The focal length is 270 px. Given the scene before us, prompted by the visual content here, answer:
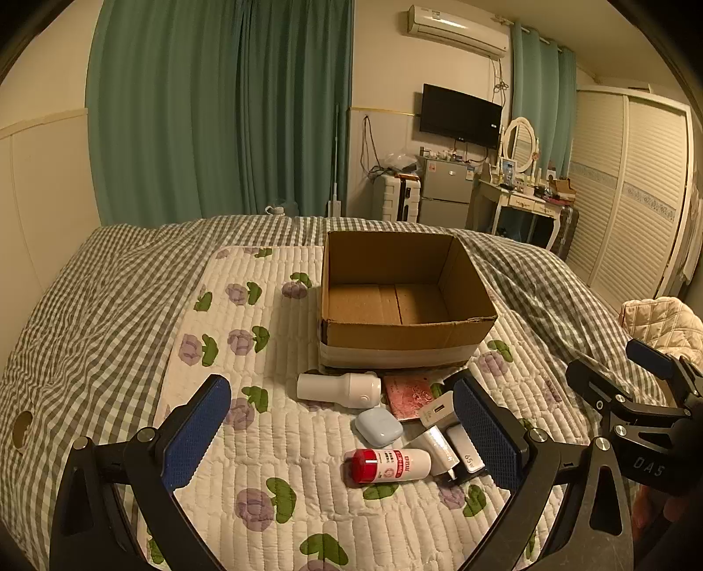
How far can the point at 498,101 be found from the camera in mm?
1569

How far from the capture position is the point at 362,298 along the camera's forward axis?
0.464m

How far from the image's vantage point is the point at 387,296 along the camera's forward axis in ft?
1.541

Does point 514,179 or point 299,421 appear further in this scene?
point 514,179

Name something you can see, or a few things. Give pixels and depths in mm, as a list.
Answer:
- white bottle [338,387]: 302 mm

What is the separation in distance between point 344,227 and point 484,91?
220.1 centimetres

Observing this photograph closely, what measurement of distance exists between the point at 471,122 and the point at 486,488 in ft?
7.890

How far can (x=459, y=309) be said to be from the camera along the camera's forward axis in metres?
0.400

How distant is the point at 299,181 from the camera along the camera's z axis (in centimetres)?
213.3

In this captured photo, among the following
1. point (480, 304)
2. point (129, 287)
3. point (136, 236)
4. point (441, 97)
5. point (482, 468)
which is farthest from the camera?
point (441, 97)

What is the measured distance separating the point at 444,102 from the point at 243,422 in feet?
7.777

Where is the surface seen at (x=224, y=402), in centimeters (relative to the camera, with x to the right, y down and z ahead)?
(-4.8, 4.2, 9.8)

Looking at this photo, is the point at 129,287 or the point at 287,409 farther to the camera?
the point at 129,287

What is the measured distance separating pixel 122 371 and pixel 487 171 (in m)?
2.478

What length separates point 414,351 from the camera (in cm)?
31.4

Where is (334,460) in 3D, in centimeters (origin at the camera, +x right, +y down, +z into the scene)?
(-0.6, 16.5, 24.3)

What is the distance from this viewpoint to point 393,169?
1.732 meters

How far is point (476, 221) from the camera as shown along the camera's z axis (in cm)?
205.8
